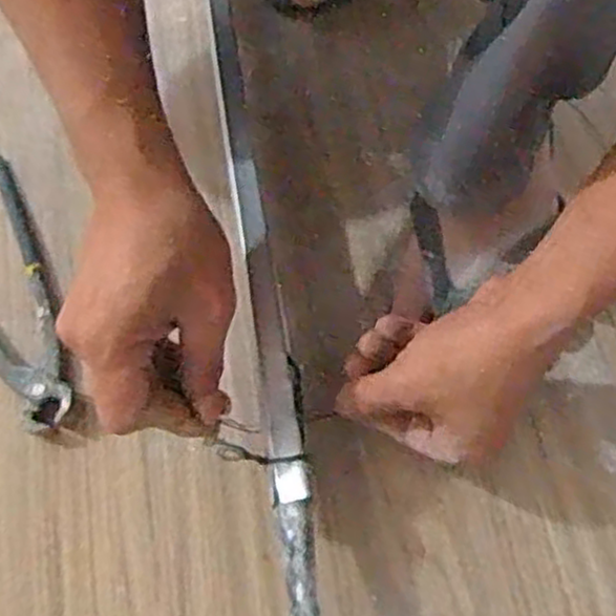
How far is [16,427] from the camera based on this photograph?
0.523 metres

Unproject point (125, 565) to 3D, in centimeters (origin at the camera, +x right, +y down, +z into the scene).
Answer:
(-10.3, 14.4, 48.8)

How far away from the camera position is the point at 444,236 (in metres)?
0.491

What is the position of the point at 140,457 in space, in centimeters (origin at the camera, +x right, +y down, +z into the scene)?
(-10.1, 8.8, 51.1)

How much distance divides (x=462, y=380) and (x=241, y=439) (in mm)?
134

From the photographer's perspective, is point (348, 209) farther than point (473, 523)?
Yes

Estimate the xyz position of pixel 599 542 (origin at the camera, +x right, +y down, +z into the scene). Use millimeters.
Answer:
(176, 139, 477)

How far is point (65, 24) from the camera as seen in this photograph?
0.367m

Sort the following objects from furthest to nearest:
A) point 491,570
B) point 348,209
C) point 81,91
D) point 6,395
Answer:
1. point 348,209
2. point 6,395
3. point 491,570
4. point 81,91

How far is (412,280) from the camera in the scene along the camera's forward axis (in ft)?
1.650

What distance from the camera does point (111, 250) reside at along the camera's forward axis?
399 mm

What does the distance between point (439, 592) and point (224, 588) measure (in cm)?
12.4

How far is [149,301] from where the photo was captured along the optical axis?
15.43 inches

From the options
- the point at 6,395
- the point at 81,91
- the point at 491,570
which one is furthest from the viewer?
the point at 6,395

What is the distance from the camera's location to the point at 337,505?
0.497 m

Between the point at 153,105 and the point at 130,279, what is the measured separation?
0.091 m

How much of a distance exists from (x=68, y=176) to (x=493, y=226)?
315 mm

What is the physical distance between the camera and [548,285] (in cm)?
37.7

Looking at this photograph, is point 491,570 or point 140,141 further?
point 491,570

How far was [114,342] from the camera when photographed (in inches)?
15.12

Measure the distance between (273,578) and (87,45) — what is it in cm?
31.5

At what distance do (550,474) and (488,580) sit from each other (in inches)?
2.90

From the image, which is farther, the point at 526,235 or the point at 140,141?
the point at 526,235
